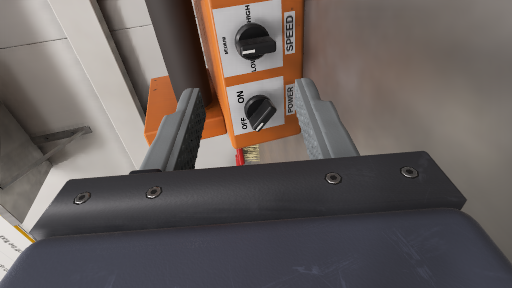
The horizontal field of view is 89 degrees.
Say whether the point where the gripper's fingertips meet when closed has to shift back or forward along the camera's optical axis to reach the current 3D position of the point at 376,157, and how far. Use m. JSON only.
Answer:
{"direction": "back", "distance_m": 0.084}

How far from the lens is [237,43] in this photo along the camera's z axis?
9.31 inches

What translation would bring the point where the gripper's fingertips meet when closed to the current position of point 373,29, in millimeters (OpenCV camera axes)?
(80, -45, 6)

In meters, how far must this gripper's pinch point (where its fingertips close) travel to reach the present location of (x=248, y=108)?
0.126

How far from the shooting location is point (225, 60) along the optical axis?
0.258 metres

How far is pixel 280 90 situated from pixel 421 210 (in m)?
0.245

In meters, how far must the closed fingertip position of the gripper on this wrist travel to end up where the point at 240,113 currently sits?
0.139

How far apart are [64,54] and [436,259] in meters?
0.817

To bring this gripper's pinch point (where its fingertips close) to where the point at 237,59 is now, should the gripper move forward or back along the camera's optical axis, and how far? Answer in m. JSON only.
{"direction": "forward", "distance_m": 0.100}

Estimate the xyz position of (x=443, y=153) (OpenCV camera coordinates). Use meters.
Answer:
(0.099, 0.005, 0.137)

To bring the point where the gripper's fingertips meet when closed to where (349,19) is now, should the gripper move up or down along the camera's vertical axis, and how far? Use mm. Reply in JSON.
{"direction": "up", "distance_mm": 62}

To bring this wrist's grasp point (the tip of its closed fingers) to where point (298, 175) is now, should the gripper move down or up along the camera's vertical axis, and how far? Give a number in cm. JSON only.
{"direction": "down", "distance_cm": 3.8}

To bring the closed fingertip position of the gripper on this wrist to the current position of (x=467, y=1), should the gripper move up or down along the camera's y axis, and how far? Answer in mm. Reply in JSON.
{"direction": "up", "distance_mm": 31}

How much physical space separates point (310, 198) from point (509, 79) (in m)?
0.098

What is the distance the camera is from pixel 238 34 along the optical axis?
0.239 metres

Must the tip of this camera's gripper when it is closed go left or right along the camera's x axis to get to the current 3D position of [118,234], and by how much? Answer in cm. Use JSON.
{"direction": "left", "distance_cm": 2.9}

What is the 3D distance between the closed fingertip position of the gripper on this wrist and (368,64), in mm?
88

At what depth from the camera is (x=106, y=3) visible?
60.4 centimetres

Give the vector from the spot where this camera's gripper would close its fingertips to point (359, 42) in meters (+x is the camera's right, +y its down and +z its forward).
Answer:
(0.078, -0.043, 0.023)

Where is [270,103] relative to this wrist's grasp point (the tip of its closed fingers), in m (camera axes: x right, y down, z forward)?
(0.020, -0.014, 0.115)
